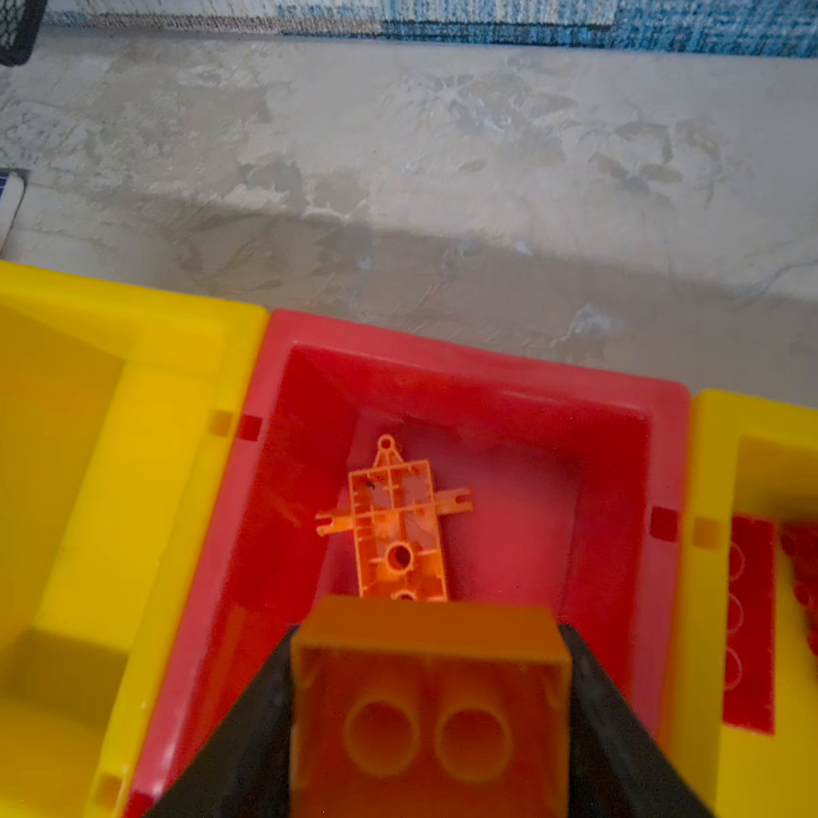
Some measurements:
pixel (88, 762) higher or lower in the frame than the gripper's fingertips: Lower
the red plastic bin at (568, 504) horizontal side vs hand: Right
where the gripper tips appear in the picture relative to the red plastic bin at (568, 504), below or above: Below
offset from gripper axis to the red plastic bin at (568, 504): 2.3 inches to the right / 1.2 inches down
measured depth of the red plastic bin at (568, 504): 7.4 inches
